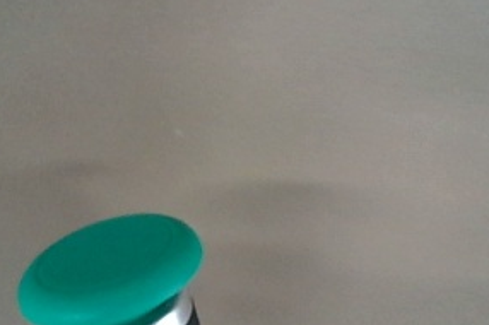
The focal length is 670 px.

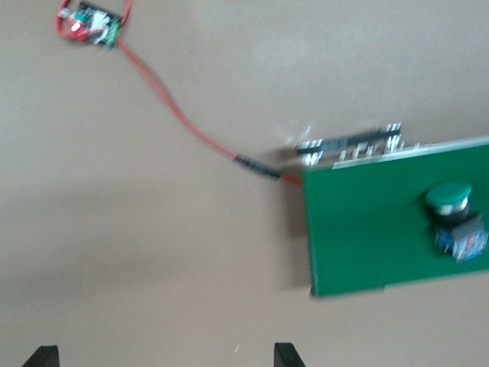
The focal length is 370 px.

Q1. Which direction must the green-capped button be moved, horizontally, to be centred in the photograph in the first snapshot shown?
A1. right

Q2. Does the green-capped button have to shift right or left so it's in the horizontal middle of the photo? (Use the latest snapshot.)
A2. left

